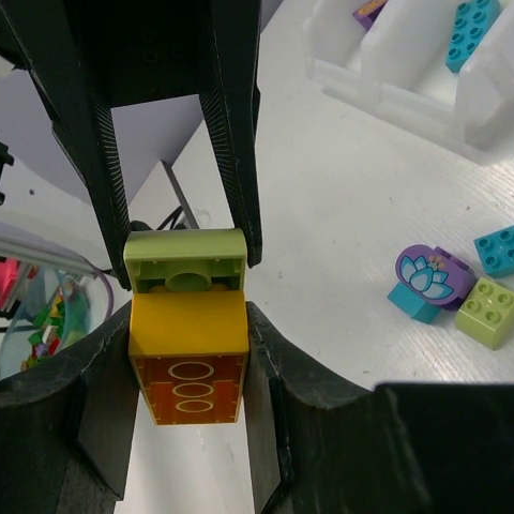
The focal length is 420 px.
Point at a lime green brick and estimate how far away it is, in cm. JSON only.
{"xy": [492, 310], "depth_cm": 32.2}
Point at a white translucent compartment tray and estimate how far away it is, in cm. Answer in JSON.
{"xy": [387, 70], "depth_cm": 42.5}
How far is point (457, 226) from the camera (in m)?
0.38
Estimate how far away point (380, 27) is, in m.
0.40
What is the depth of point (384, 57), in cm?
41.6
